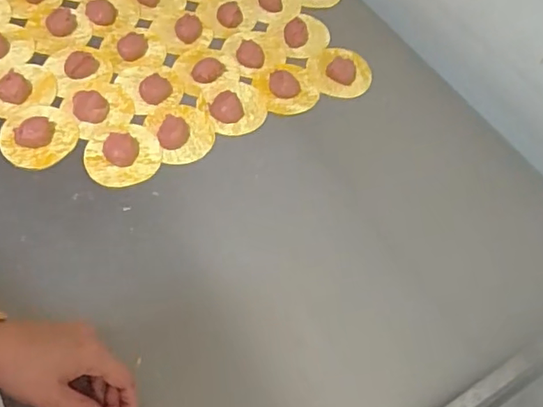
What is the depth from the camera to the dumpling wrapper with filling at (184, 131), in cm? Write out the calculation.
Edge pixels: (147, 129), (214, 129)
Real size across the view ≈ 7.7 cm
Size in the image = 214 − 147 = 67 px
Focal length ≈ 550 px
Depth = focal length × real size / size in the image = 550 × 7.7 / 67 = 63.2 cm
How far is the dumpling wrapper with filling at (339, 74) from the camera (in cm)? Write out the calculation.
Edge pixels: (307, 70), (370, 70)
Real size across the view ≈ 8.1 cm
Size in the image = 370 − 307 = 63 px
Depth = focal length × real size / size in the image = 550 × 8.1 / 63 = 70.7 cm
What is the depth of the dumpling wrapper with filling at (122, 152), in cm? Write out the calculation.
Edge pixels: (82, 156), (162, 156)
Real size across the view ≈ 8.8 cm
Size in the image = 162 − 82 = 80 px
Depth = focal length × real size / size in the image = 550 × 8.8 / 80 = 60.5 cm
